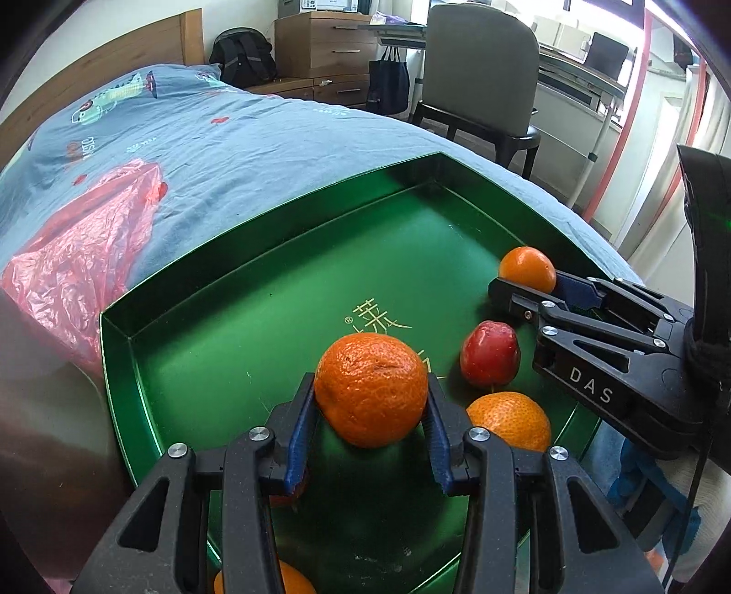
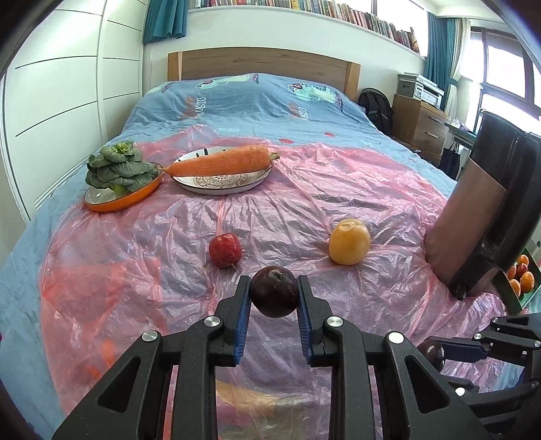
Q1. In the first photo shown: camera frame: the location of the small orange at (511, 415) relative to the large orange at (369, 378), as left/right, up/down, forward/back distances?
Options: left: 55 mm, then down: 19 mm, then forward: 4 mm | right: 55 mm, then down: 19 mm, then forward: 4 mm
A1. right: 55 mm, then down: 19 mm, then forward: 4 mm

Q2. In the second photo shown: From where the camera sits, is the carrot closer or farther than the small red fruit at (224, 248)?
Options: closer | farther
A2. farther

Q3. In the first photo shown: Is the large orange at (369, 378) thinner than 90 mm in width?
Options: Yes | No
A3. Yes

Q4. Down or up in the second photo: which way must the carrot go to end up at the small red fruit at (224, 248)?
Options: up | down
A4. down

